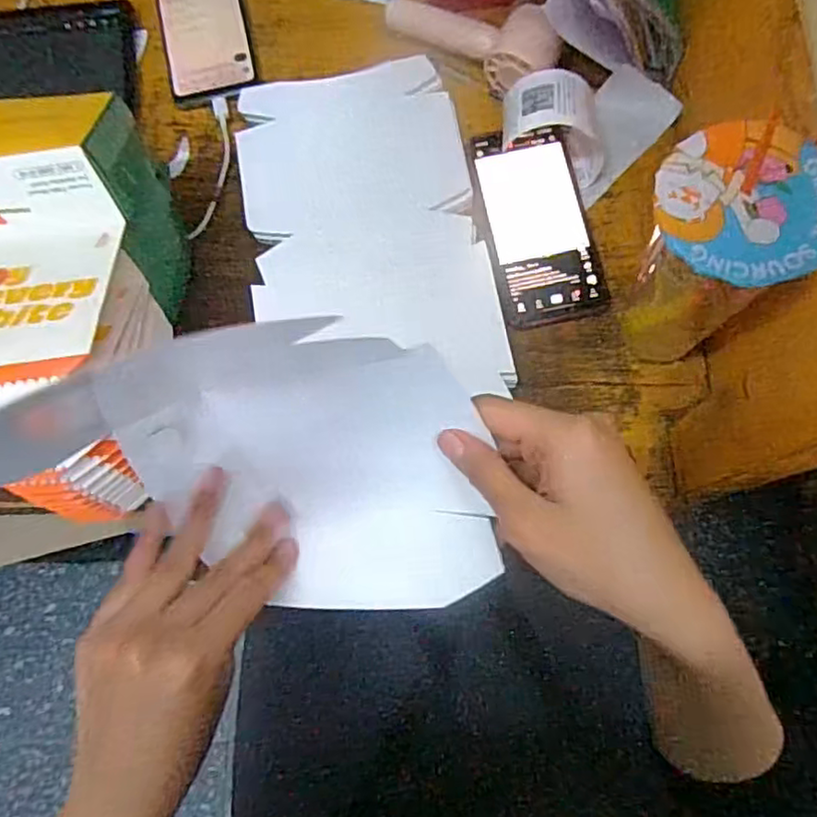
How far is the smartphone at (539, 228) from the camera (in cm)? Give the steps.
Opposite edges: (497, 133), (544, 324)
Real size parallel to the image plane ≈ 15.4 cm
Size in pixels = √((544 − 497)² + (324 − 133)²) = 197 px
Focal length ≈ 660 px
Distance = focal length × real size ÷ size in pixels = 660 × 15.4 ÷ 197 = 51.6 cm
